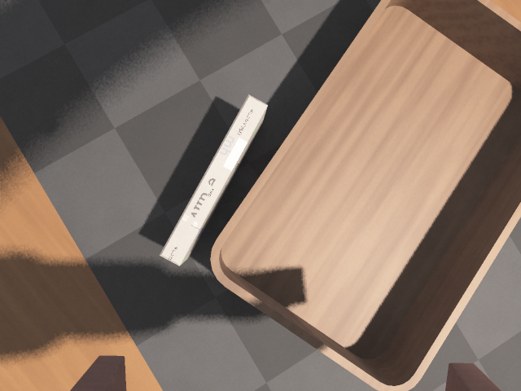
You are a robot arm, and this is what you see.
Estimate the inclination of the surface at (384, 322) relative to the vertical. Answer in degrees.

Approximately 90 deg.

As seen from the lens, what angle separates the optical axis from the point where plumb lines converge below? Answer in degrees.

Approximately 5 deg.

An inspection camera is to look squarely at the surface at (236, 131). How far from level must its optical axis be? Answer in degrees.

Approximately 90 deg.

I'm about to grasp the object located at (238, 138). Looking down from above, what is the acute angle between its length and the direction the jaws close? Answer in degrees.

Approximately 63 deg.

